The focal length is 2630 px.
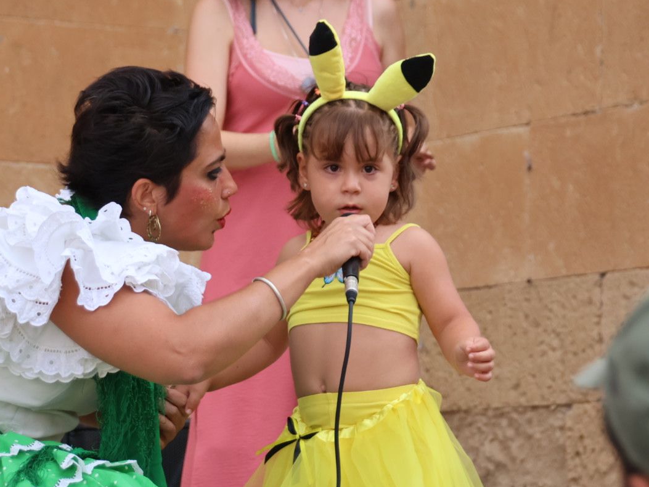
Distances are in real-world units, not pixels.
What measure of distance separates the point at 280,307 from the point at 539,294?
149 inches

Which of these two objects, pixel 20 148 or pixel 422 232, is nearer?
pixel 422 232

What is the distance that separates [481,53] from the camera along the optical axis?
8.95 meters

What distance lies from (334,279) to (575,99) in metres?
2.94

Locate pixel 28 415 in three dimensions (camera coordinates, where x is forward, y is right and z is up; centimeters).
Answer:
(469, -53, -31)

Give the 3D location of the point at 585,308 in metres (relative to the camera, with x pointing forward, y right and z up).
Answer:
(8.23, 0.82, -0.20)

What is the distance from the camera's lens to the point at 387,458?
536 cm

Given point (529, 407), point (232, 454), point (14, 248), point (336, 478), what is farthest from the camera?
point (529, 407)

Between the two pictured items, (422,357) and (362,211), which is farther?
(422,357)

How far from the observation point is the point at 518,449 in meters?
8.45

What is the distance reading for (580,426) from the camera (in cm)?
816

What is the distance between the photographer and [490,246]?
28.7ft

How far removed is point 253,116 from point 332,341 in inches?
53.2

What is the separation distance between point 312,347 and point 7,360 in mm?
1244

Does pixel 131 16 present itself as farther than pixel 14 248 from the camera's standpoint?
Yes

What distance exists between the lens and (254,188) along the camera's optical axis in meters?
6.75

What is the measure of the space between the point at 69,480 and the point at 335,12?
9.57ft

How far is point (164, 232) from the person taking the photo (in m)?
5.18

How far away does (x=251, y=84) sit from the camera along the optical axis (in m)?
6.80

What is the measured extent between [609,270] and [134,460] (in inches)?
146

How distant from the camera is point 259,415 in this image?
664cm

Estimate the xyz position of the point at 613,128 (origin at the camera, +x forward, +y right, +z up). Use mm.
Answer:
(8271, 911, 363)

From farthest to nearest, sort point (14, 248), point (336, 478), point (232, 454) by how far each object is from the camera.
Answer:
point (232, 454)
point (336, 478)
point (14, 248)
